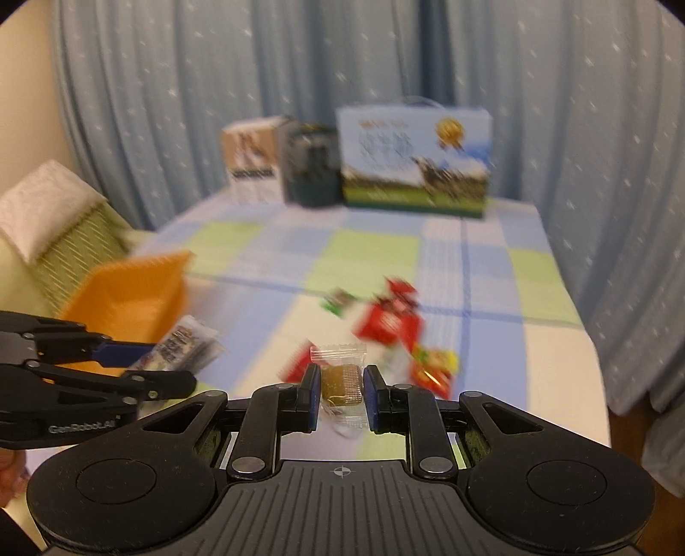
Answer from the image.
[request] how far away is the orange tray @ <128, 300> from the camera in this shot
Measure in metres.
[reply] Around 0.447 metres.
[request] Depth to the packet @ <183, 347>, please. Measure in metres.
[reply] 0.197 metres, roughly.
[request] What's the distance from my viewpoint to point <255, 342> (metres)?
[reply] About 0.371 metres from the camera.
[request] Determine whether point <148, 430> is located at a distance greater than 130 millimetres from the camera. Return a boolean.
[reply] False
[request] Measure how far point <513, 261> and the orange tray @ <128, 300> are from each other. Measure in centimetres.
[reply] Looks like 62.6 centimetres.
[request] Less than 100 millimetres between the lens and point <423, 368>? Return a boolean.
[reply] False
